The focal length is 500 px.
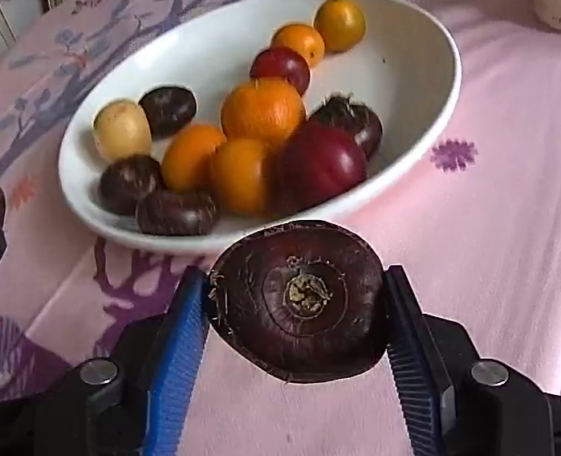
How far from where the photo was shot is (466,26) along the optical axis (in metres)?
0.33

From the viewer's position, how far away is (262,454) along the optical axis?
0.596 ft

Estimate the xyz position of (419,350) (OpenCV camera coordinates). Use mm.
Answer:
(25, 23, 85)

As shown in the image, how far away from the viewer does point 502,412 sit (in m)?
0.07

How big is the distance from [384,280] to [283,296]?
0.077 ft

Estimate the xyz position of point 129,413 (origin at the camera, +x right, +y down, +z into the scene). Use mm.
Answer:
(-24, 30, 73)

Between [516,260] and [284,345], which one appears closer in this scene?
[284,345]

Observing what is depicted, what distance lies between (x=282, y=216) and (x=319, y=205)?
0.03m

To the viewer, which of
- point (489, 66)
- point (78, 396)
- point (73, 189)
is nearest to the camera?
point (78, 396)

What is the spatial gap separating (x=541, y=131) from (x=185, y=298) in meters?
0.23

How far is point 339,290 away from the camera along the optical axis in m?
0.11

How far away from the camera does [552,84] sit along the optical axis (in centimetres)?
26.7

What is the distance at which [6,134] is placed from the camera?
41.5 cm

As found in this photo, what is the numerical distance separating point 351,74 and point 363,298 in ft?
0.80

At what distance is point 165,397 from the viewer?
0.259 ft

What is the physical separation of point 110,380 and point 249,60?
32.4 cm

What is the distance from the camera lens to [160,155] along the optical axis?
1.021 feet

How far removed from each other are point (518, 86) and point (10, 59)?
0.58 m

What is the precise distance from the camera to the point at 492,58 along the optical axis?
30.0 centimetres

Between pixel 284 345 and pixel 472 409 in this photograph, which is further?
pixel 284 345

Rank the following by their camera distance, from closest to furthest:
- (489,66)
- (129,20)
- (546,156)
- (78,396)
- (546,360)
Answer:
(78,396) → (546,360) → (546,156) → (489,66) → (129,20)

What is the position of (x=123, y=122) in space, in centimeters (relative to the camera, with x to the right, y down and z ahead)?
(-9.5, -6.2, 28.3)

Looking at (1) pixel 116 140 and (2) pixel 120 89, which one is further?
(2) pixel 120 89
